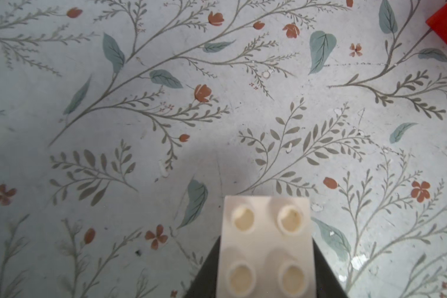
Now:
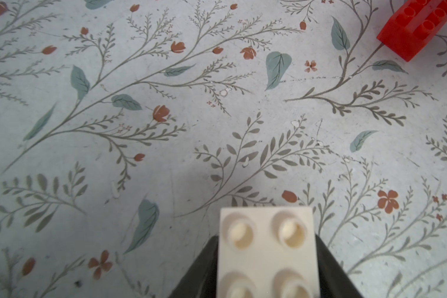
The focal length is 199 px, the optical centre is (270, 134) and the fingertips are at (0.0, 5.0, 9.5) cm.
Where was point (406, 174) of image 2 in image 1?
[440, 167]
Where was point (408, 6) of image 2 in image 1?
out of view
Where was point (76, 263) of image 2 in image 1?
[134, 235]
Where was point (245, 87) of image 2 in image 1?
[288, 70]
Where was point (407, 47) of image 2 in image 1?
out of view
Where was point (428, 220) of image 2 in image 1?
out of view
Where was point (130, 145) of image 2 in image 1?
[174, 125]
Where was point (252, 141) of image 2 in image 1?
[295, 127]
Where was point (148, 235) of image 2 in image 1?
[199, 213]
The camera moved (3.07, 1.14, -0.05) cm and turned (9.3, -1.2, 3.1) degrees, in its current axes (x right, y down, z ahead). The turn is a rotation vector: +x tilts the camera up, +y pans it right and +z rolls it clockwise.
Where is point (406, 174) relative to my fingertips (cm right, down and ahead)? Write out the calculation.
In image 1: (440, 167)
Lens distortion: small
With the camera's turn undone = (440, 167) rotated by (-9.3, 1.2, -3.1) degrees = (457, 192)
Parallax in x = 457 - 406 = 51 px
Pixels from centre = 457 - 270 = 187 px
Depth = (focal length * move right - pixels from centre * move ahead) / parallax = (199 * 3.07 - 187 * (-0.05)) / 51 = (610.93 - (-9.35)) / 51 = 620.28 / 51 = 12.2 cm
Right of the camera ~ 8.4 cm
Down from the camera ~ 2.3 cm
Offset = (right, down, depth) - fingertips = (8.4, 2.3, 12.2) - (0.0, 5.0, 9.5) = (8.4, -2.7, 2.7) cm
Between the fingers? no
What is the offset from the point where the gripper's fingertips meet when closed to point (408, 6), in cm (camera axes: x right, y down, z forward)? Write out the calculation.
In image 1: out of view, so can't triangulate
Depth by eye ~ 13.9 cm
Right of the camera ~ 9.7 cm
Down from the camera ~ -8.4 cm
Offset = (right, down, depth) - fingertips = (9.7, -8.4, 13.9) - (0.0, 5.0, 9.5) = (9.7, -13.4, 4.4) cm
Between the fingers? no
